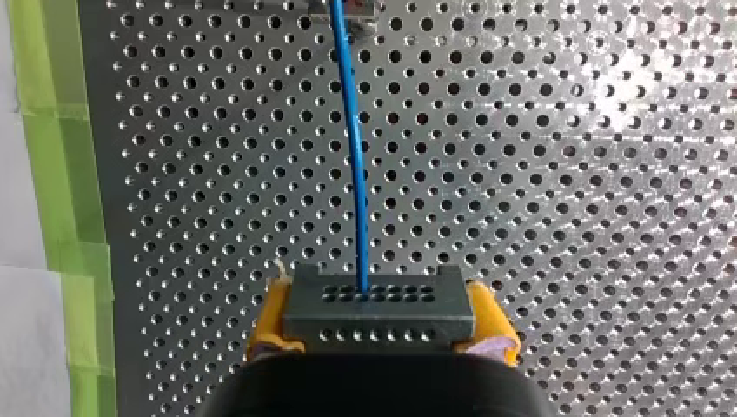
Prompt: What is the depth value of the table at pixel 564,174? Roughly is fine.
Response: Around 0.36 m.

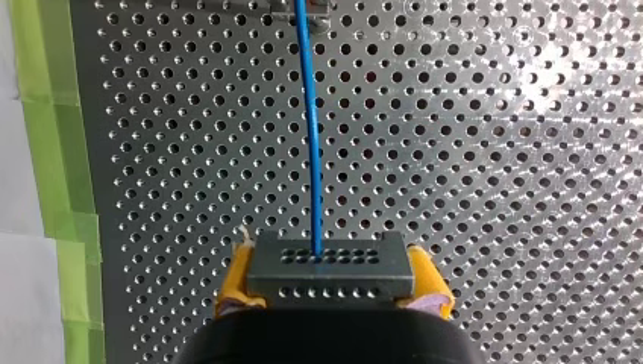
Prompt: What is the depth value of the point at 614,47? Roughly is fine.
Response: Around 0.33 m.

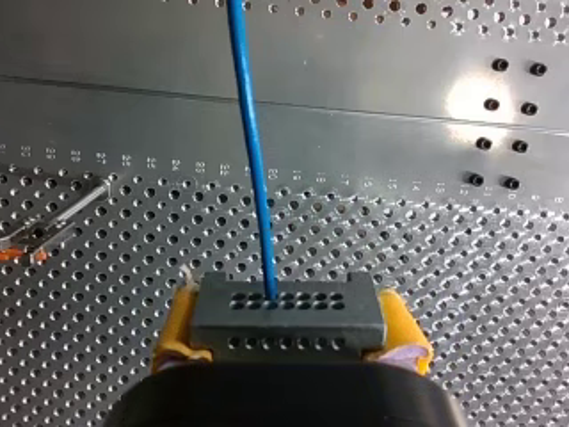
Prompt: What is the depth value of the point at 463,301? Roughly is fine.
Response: Around 0.48 m.

